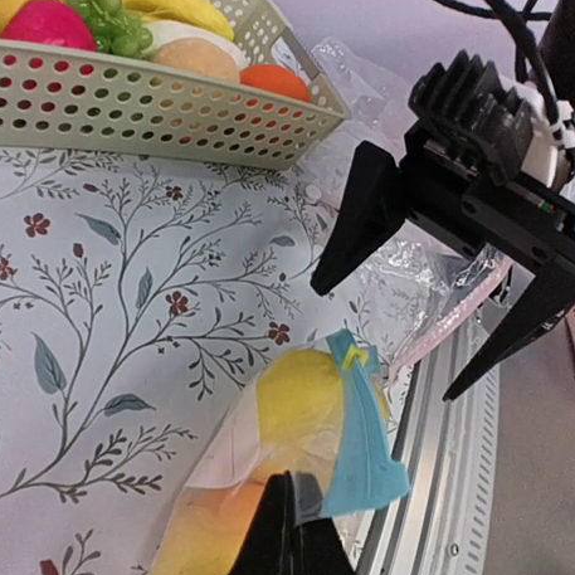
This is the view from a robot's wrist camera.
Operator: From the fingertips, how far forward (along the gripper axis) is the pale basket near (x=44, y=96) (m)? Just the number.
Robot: 0.163
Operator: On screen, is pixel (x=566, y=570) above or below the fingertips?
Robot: Below.
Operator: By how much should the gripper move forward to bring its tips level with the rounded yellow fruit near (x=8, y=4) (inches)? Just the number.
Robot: 8.3
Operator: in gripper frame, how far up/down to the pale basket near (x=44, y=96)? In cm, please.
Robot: 9.0 up
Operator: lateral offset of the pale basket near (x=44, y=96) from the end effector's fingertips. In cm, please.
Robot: 14.1 left
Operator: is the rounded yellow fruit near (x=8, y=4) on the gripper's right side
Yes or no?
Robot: No.
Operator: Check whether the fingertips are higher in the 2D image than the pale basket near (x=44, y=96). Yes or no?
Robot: No.
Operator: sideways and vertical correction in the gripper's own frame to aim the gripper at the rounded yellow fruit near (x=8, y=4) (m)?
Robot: 0.199 left, 0.164 up
